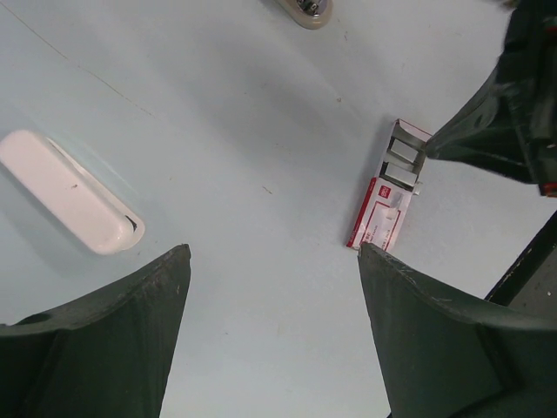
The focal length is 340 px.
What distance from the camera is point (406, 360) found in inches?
3.75

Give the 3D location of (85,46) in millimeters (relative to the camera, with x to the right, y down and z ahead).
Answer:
(-153, -129, 262)

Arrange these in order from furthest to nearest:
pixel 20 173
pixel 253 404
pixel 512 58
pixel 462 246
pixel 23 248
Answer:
pixel 462 246 > pixel 253 404 > pixel 23 248 > pixel 20 173 > pixel 512 58

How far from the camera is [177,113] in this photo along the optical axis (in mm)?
277

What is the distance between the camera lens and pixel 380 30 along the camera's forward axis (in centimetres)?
31.3

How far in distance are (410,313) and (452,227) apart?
27.2 cm

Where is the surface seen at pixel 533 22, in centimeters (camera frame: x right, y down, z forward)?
(11.8, -8.9, 15.9)

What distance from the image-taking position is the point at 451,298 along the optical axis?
8.7 centimetres

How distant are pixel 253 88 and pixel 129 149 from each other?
0.374 feet

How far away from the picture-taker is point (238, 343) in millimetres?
290

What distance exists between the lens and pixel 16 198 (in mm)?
254

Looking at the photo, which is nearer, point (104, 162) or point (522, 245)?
point (104, 162)

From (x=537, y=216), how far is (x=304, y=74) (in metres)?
0.285

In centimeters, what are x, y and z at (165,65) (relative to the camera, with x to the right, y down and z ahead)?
(-9.4, -11.9, 27.5)

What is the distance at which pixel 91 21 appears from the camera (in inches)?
10.36

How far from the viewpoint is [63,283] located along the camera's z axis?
26.1 cm

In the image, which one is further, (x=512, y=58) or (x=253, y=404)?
(x=253, y=404)

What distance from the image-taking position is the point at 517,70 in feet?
0.514

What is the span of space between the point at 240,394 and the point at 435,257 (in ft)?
0.721

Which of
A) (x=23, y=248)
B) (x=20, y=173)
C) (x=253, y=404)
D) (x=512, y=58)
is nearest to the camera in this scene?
(x=512, y=58)

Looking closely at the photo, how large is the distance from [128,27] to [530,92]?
27.8 cm

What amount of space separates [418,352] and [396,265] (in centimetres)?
3.3
